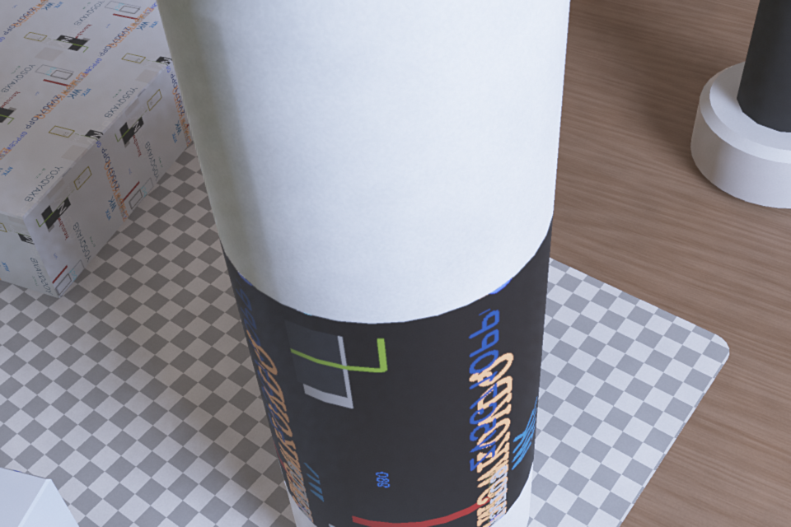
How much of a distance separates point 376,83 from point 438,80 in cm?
1.2

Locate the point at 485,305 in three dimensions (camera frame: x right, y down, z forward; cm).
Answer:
(2.1, 1.0, 23.6)

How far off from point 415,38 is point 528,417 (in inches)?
6.06

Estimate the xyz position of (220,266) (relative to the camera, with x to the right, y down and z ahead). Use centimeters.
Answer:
(-8.1, 0.1, 46.1)

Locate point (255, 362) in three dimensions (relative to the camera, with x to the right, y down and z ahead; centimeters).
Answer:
(-3.9, 2.8, 27.9)

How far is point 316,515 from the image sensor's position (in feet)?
1.034

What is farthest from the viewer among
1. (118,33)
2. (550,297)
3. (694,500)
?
(118,33)

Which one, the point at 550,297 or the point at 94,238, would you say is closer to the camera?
the point at 550,297

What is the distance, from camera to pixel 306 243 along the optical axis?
0.704 ft

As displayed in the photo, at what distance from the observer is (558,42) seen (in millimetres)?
204

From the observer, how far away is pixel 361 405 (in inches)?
10.04

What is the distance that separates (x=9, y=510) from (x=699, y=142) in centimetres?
34.2

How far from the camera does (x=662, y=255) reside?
449mm

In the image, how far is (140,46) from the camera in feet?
1.630

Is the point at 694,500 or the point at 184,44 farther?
the point at 694,500

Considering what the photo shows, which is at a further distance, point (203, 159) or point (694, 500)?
point (694, 500)

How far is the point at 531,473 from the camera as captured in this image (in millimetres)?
337

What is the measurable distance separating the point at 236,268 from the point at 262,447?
6.46 inches

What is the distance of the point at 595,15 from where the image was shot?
58.3 cm

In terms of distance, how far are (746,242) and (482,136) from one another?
0.957 feet

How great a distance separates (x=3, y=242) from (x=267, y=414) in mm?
194

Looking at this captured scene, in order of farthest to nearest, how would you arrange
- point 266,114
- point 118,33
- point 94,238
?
point 118,33
point 94,238
point 266,114

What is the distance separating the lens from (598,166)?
0.493 meters
